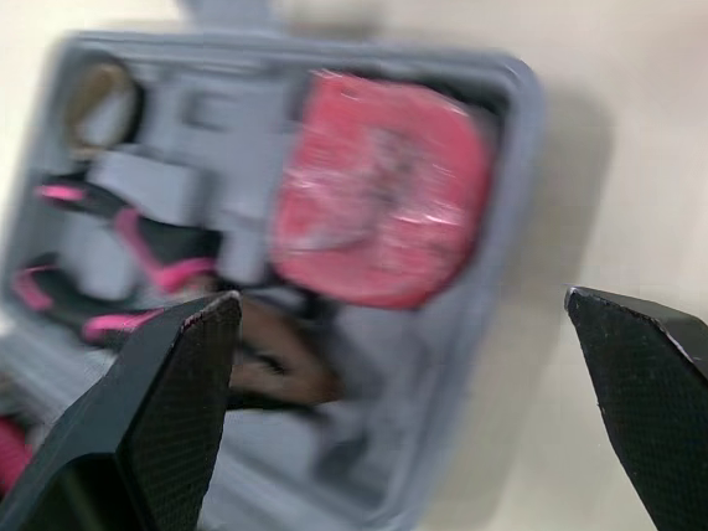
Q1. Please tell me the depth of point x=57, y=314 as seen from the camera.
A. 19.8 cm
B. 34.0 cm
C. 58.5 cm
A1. A

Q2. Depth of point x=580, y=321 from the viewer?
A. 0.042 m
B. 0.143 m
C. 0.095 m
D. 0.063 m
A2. C

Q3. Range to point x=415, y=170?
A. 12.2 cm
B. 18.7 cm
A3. A

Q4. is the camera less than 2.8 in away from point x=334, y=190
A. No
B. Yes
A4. A

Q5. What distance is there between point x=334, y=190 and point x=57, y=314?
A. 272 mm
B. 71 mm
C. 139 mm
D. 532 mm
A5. C

